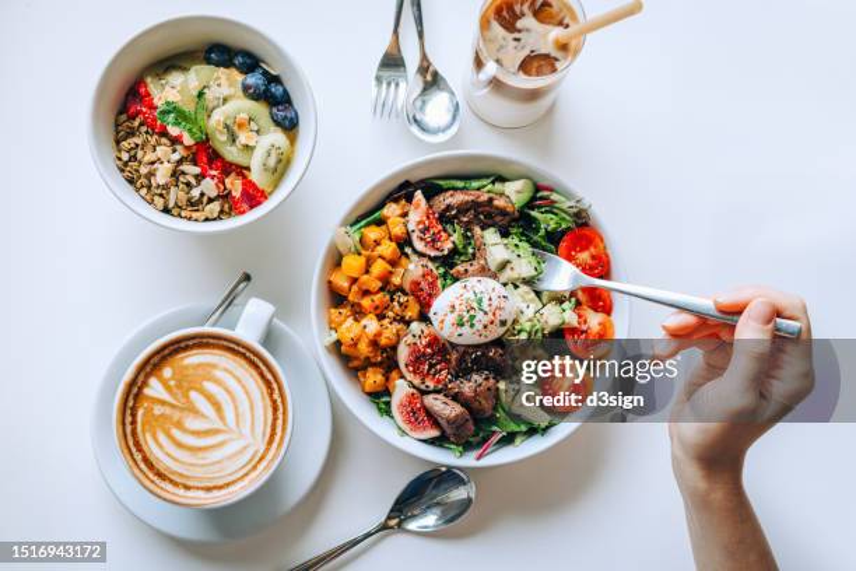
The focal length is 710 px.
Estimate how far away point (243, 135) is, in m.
0.494
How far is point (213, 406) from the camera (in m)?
0.512
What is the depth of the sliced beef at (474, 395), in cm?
50.3
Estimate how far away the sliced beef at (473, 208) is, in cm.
51.1
